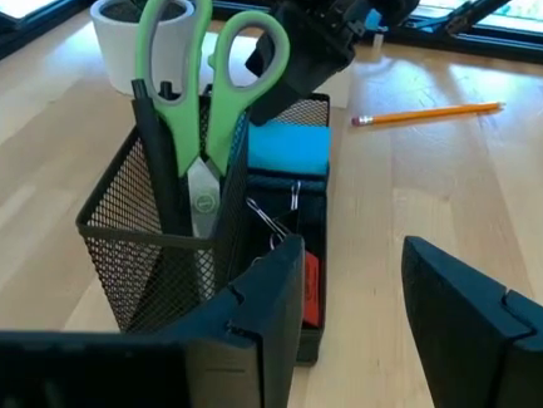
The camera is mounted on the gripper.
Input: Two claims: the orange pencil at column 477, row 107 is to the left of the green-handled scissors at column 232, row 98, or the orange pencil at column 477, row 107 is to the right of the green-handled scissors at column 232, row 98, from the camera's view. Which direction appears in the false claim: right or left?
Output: left
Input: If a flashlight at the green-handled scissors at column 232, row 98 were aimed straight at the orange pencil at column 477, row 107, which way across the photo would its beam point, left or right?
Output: right
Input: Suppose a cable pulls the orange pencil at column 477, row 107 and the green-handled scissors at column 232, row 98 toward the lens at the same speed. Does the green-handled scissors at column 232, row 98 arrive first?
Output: yes
